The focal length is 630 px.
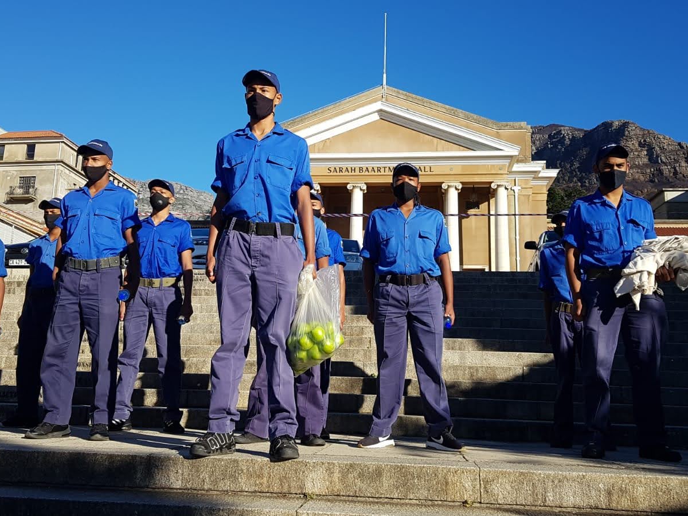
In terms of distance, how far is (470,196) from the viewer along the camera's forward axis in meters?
32.3

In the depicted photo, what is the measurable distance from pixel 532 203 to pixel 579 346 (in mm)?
30543

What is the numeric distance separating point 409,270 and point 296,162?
57.2 inches

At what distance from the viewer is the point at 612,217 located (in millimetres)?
4588

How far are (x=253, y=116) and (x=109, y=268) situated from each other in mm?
1749

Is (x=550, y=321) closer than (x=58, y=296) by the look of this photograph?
No

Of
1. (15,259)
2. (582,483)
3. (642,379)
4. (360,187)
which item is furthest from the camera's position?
(360,187)

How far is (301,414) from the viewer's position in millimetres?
4652

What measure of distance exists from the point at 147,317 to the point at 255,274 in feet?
8.41

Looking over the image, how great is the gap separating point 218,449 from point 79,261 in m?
2.06

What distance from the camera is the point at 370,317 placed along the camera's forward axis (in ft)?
16.4

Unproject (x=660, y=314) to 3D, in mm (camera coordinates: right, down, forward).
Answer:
(2213, 394, 4431)

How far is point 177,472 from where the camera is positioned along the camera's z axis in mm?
3255

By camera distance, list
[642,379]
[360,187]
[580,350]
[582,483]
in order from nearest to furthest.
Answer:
[582,483] < [642,379] < [580,350] < [360,187]

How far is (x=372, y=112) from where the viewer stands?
31.0m

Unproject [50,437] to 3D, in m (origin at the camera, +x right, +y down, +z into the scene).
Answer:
(-2.00, 1.22, 4.25)

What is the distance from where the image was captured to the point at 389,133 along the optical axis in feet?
102

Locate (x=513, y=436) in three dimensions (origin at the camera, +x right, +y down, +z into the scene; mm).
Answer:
(1463, 1537, 5440)

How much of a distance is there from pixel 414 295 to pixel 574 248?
4.05 feet

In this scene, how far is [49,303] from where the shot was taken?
570cm

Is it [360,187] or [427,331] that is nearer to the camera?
[427,331]

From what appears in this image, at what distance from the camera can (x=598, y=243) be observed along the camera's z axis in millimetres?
4570

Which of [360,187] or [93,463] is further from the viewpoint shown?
[360,187]
